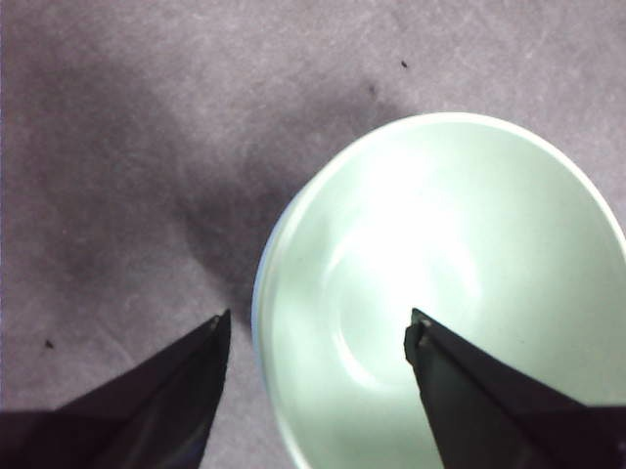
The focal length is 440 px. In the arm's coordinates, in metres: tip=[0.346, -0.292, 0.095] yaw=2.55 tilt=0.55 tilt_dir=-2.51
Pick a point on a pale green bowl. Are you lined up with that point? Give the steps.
Pale green bowl: at (457, 217)
Spot straight below the gripper: (294, 319)
Error right in the image ≈ 0.081 m
Error up in the image ≈ 0.047 m
Image right, in the arm's axes = (cos(yaw), sin(yaw)) = (cos(2.55), sin(2.55)) = (-0.830, 0.558)
Image up, in the arm's axes = (-sin(yaw), cos(yaw)) = (-0.558, -0.830)
Move = error right · image right + error up · image up = 0.081 · (-0.830, 0.558) + 0.047 · (-0.558, -0.830) = (-0.093, 0.006) m
New position = tip + move = (0.346, -0.292) + (-0.093, 0.006) = (0.253, -0.286) m
Distance to move = √((-0.093)² + 0.006²) = 0.093 m
Lined up (within 0.02 m)? 0.093 ≥ 0.02, so no
